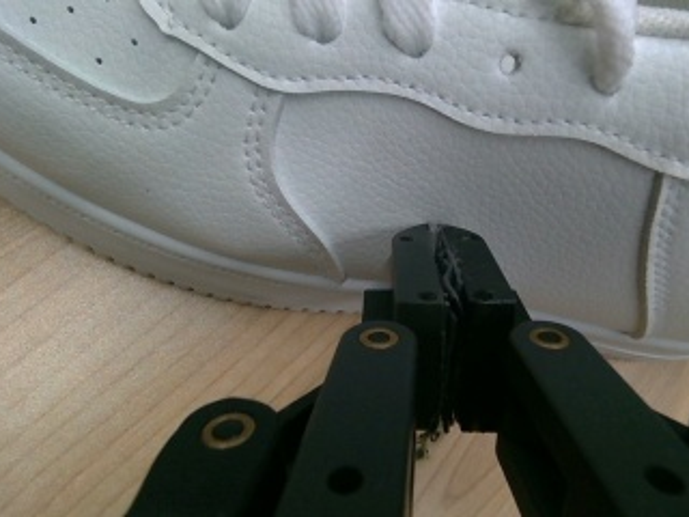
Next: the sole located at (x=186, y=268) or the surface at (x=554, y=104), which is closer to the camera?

Pretty sure it's the surface at (x=554, y=104).

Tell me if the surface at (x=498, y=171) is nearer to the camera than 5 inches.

yes

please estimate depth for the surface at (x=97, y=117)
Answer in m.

Estimated at 0.111 meters.

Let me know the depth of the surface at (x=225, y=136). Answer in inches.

Its depth is about 4.4 inches.

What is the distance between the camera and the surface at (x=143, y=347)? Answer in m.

I'd say 0.128 meters.

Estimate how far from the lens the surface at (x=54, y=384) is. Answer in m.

I'd say 0.121 meters.

